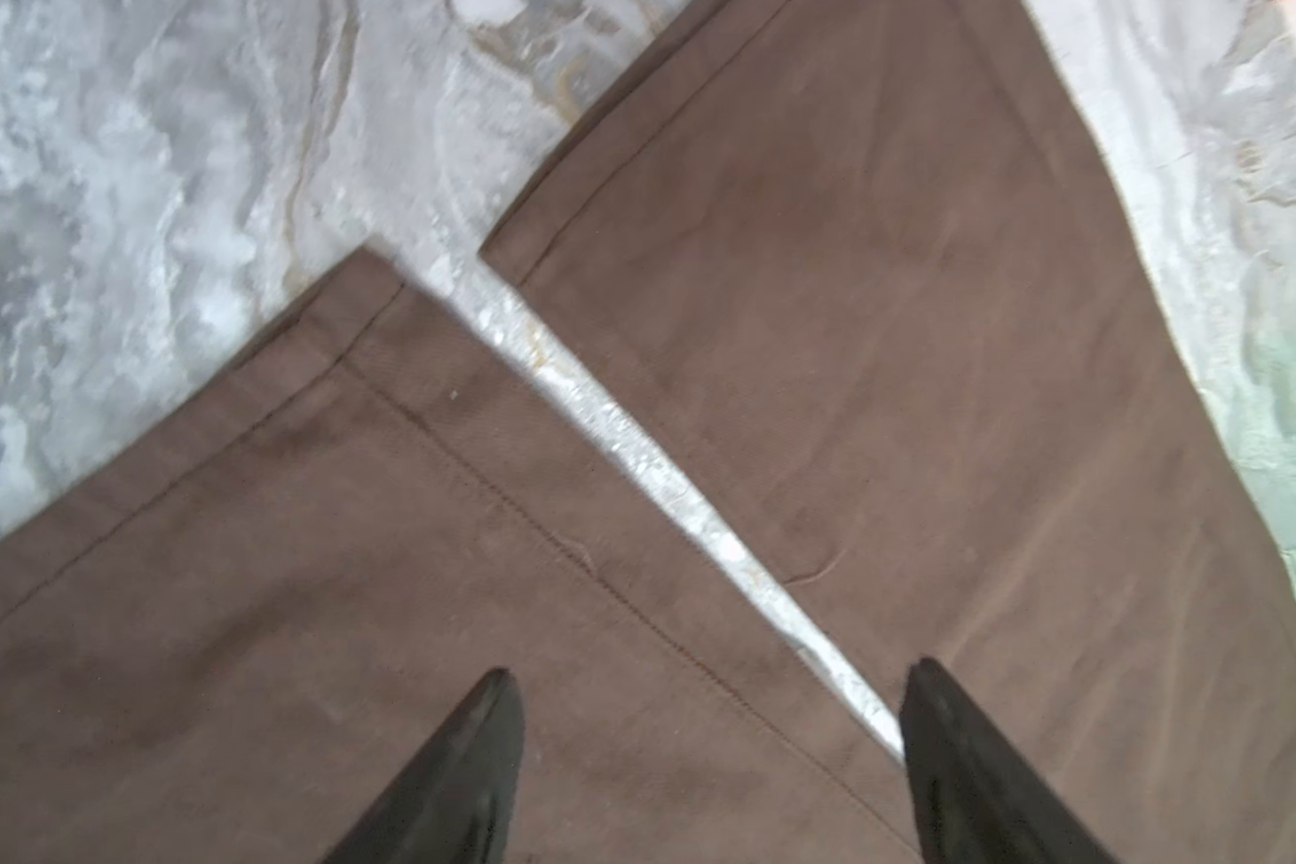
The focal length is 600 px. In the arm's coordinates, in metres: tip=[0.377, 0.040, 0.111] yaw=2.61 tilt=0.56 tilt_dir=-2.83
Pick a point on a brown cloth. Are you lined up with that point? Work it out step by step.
Brown cloth: at (819, 240)
Going straight down, the gripper lands at: (577, 511)
Error right in the picture ~ 0.088 m
Error up in the picture ~ 0.083 m
Picture right, in the arm's axes = (cos(yaw), sin(yaw)) = (cos(2.61), sin(2.61)) = (-0.862, 0.507)
Picture up, in the arm's axes = (-sin(yaw), cos(yaw)) = (-0.507, -0.862)
Move = error right * picture right + error up * picture up = 0.088 * (-0.862, 0.507) + 0.083 * (-0.507, -0.862) = (-0.118, -0.027) m
Target = tip + move = (0.377, 0.040) + (-0.118, -0.027) = (0.259, 0.013) m
Length of the move = sqrt((-0.118)**2 + (-0.027)**2) = 0.121 m
Lined up (within 0.02 m)? 0.121 >= 0.02, so no
